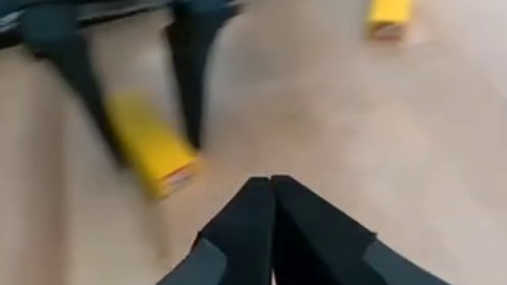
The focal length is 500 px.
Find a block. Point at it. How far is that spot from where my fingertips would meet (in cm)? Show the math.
Where the fingertips would meet: pixel (273, 193), depth ~ 10.9 cm
Block: pixel (148, 142), depth ~ 25.7 cm
Forward = object depth - fingertip depth = 25.7 - 10.9 = 14.8 cm
Right of the fingertips ~ -5.0 cm
Down from the fingertips ~ -0.1 cm
Straight-line distance = sqrt(forward**2 + right**2 + down**2) = sqrt(14.8**2 + (-5.0)**2 + (-0.1)**2) = 15.6 cm
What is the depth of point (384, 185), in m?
0.235
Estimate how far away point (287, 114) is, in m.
0.278
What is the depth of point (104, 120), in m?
0.246
